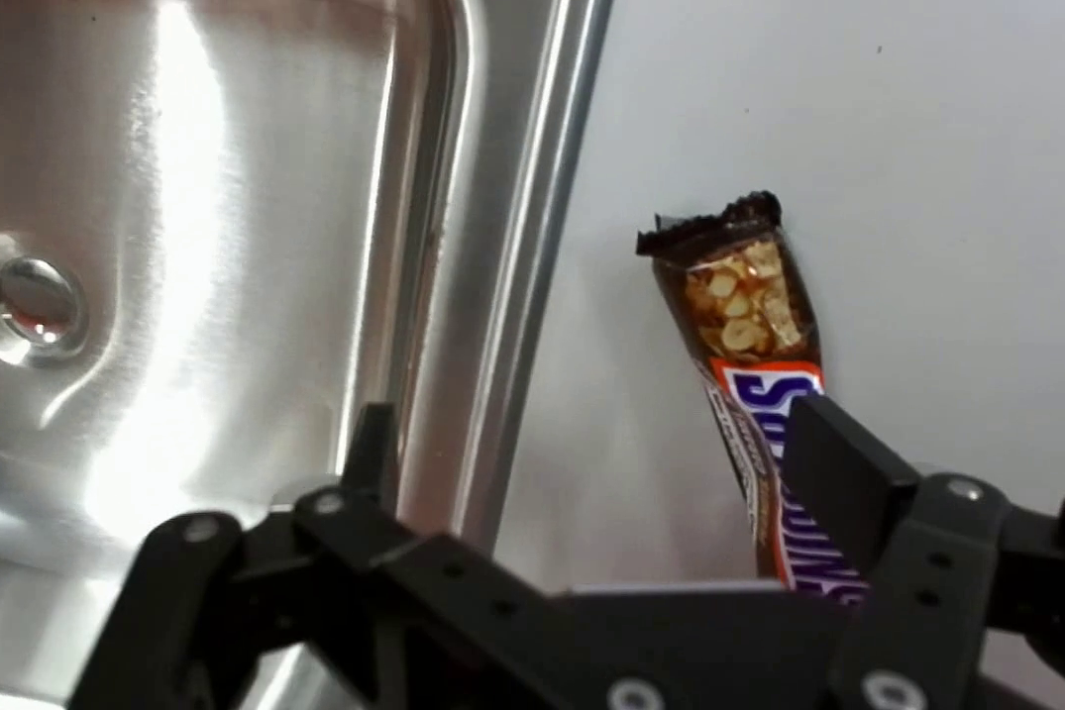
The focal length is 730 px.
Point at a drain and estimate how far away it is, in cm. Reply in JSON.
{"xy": [36, 295], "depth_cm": 35.3}
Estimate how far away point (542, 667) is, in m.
0.075
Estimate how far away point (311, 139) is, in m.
0.308
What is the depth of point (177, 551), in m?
0.104
